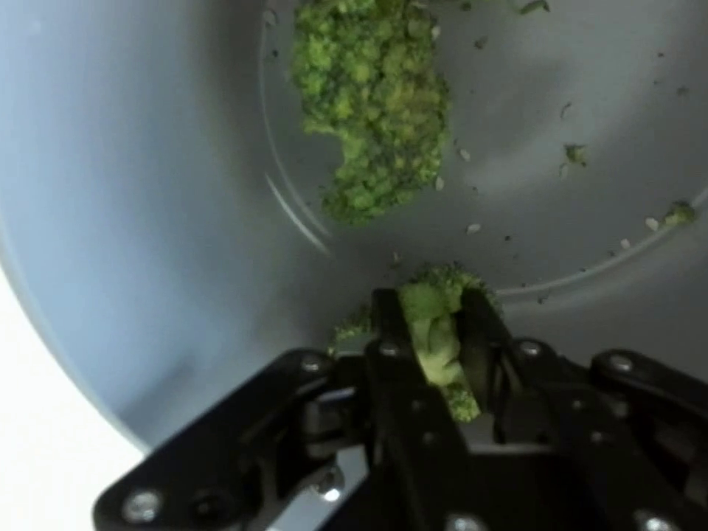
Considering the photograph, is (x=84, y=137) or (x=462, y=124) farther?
(x=462, y=124)

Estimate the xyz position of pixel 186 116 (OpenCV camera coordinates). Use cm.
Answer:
(-4.7, -4.2, 14.9)

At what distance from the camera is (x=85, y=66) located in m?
0.093

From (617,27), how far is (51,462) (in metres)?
0.357

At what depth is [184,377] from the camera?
0.136 meters

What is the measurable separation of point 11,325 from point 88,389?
0.597 ft

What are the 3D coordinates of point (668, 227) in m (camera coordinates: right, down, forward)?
(0.111, -0.013, 0.197)

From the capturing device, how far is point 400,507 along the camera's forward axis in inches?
3.20

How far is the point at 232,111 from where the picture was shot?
172 mm

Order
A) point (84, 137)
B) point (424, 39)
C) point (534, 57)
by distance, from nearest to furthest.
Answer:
point (84, 137) → point (424, 39) → point (534, 57)

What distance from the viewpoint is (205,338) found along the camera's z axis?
14.8cm

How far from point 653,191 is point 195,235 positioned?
0.155m

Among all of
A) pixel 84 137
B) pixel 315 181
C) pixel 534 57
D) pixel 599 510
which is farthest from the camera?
pixel 315 181

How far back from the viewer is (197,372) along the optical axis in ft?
0.462

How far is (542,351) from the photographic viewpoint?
12.9 cm

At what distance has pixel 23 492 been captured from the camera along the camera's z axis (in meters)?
0.346

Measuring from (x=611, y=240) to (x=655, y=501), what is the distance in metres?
0.144

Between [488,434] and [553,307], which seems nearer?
[488,434]

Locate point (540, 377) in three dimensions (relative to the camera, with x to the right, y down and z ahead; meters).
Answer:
(0.039, 0.023, 0.115)

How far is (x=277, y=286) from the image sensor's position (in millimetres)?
186

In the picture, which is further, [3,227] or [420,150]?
[420,150]

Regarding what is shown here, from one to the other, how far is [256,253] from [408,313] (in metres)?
0.056

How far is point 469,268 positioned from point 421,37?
0.100 m
